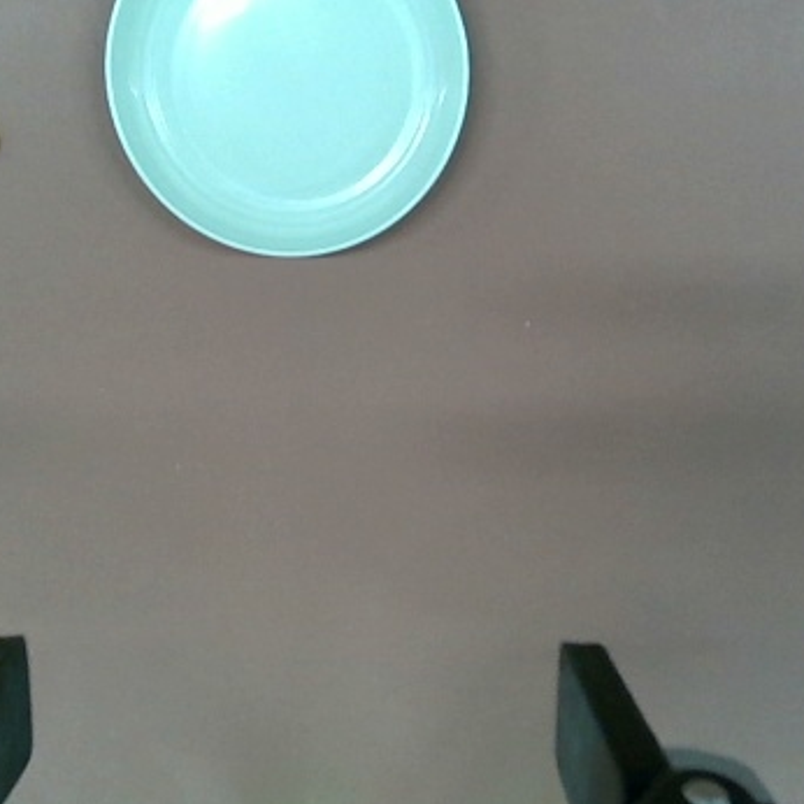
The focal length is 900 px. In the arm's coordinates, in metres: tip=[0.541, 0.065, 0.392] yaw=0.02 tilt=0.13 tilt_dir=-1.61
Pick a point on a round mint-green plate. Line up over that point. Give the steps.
Round mint-green plate: pixel (286, 66)
Spot straight below the gripper: (341, 272)
Gap right in the picture ≈ -0.030 m
Gap up in the picture ≈ 0.121 m
Picture right, in the arm's axes = (cos(yaw), sin(yaw)) = (cos(0.02), sin(0.02)) = (1.000, 0.020)
Picture up, in the arm's axes = (-sin(yaw), cos(yaw)) = (-0.020, 1.000)
Move = gap right * picture right + gap up * picture up = -0.030 * (1.000, 0.020) + 0.121 * (-0.020, 1.000) = (-0.032, 0.120) m
New position = tip + move = (0.541, 0.065) + (-0.032, 0.120) = (0.509, 0.185) m
Distance to move = sqrt((-0.032)^2 + 0.120^2) = 0.124 m
Lined up to begin with (within 0.02 m)? 0.124 >= 0.02, so no
